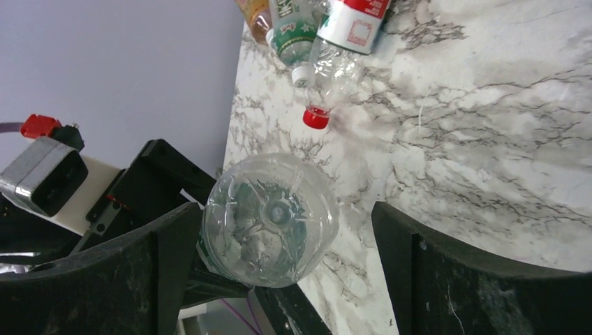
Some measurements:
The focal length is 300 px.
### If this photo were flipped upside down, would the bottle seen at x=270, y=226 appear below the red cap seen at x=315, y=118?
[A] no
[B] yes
[A] no

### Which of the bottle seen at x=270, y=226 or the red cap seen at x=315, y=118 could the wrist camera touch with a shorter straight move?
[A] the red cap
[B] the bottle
[B] the bottle

